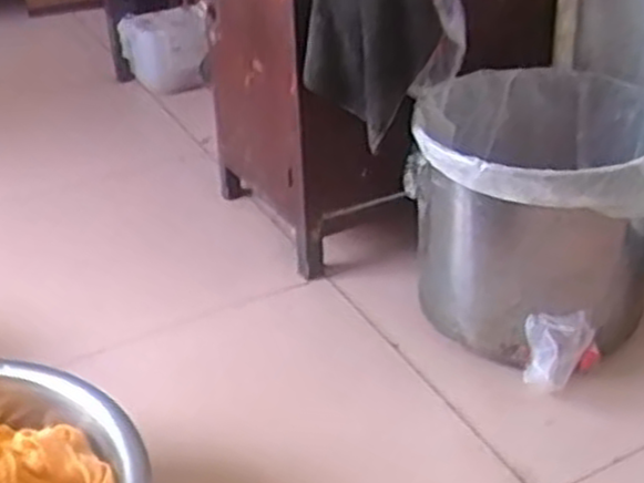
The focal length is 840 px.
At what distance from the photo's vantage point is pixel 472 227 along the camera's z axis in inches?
48.70

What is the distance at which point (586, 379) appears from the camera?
1.303 meters

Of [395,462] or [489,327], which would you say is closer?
[395,462]

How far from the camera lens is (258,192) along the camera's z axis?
1.673 metres

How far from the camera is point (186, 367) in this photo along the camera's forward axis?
145.0 cm

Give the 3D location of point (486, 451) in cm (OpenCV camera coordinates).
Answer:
(23.5, 30.1, 119.7)

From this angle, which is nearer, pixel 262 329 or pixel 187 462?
pixel 187 462

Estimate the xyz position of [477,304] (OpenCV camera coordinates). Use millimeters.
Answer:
(242, 97, 1302)

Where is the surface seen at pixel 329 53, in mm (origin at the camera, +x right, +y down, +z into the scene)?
(12, -293, 1310)

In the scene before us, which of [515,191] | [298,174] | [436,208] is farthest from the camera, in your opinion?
[298,174]

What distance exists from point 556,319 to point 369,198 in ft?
1.274

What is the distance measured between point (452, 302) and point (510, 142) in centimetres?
31.7

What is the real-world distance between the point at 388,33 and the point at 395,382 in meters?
0.541

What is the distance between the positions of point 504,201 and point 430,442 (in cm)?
36.5

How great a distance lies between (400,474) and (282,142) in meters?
0.597

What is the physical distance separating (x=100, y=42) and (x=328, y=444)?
1916 millimetres

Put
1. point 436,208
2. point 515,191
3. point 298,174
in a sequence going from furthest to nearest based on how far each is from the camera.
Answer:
point 298,174
point 436,208
point 515,191

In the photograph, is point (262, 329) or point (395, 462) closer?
point (395, 462)

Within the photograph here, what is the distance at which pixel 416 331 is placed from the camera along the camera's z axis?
1398 millimetres

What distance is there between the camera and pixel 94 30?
2.727 meters

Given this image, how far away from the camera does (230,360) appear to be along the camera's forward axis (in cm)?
145.1

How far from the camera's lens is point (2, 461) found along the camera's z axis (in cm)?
95.5

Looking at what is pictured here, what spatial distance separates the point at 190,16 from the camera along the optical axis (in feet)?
7.610
